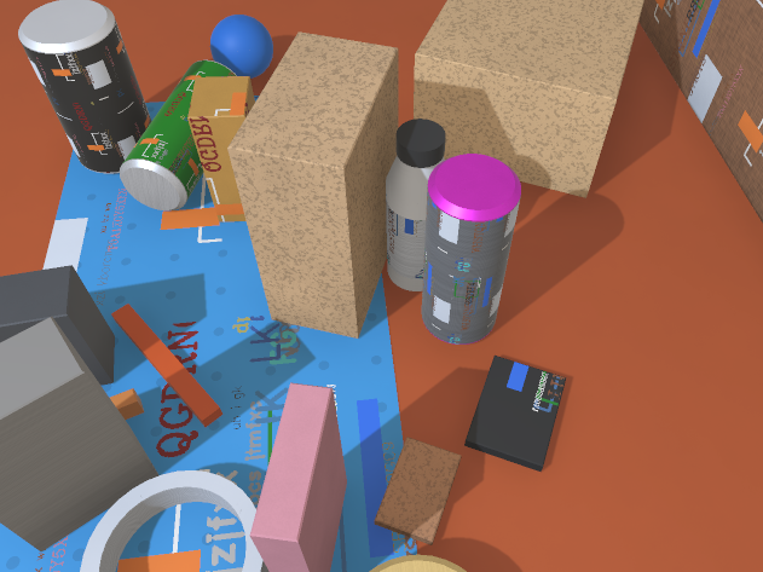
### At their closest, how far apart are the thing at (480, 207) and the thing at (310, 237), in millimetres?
37 millimetres

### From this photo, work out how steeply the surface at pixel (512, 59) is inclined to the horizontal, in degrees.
0°

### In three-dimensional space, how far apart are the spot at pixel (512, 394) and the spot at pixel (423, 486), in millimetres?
84 millimetres

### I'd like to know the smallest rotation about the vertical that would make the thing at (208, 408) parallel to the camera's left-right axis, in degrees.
47°

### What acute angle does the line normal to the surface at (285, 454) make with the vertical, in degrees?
0°

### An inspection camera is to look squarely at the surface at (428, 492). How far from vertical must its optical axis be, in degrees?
0°

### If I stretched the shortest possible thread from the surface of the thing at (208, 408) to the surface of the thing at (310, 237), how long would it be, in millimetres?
67 millimetres

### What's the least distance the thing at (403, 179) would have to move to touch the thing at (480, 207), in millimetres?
4 millimetres

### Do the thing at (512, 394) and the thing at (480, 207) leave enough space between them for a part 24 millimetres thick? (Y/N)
N

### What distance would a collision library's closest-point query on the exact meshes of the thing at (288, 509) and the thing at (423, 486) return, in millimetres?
20 millimetres

